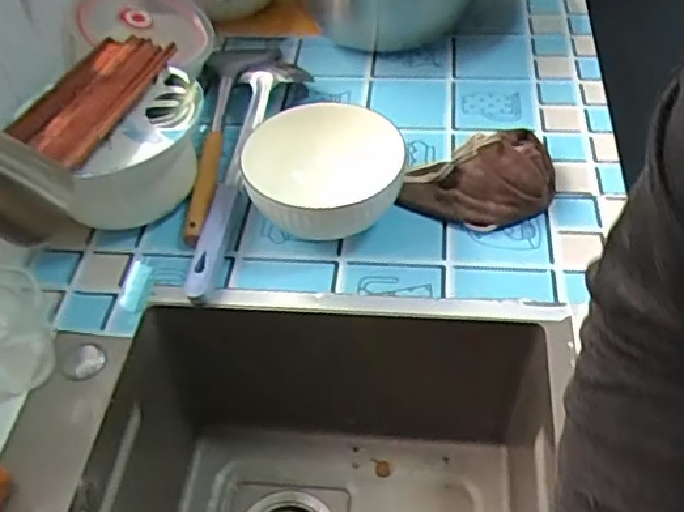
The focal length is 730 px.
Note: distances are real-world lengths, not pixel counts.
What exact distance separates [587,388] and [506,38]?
68.2cm

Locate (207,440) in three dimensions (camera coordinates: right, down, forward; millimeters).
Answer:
(-143, 197, 779)

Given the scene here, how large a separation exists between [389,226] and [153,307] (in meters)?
0.228

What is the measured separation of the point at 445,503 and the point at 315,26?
23.03 inches

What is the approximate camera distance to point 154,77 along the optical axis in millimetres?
715

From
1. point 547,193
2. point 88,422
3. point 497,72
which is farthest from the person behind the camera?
point 497,72

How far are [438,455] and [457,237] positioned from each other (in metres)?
0.239

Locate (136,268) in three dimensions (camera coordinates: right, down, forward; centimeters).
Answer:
(-19.1, 1.2, 68.5)

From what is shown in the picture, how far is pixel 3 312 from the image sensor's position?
589 millimetres

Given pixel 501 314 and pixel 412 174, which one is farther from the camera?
pixel 412 174

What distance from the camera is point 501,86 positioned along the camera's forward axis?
0.830 m

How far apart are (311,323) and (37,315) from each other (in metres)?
0.227

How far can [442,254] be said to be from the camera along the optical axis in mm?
670

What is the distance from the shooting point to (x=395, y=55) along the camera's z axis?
0.878 meters

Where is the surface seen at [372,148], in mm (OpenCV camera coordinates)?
(30, -106, 714)

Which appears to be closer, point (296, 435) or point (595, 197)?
point (595, 197)

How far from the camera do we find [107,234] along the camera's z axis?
27.73 inches

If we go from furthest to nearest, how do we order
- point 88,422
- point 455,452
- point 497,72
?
point 497,72
point 455,452
point 88,422

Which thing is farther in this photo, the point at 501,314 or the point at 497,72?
the point at 497,72

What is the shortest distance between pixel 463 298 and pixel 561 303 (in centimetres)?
8.5

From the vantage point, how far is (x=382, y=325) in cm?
64.2

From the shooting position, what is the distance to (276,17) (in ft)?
3.017

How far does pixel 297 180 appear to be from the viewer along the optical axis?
0.714 meters
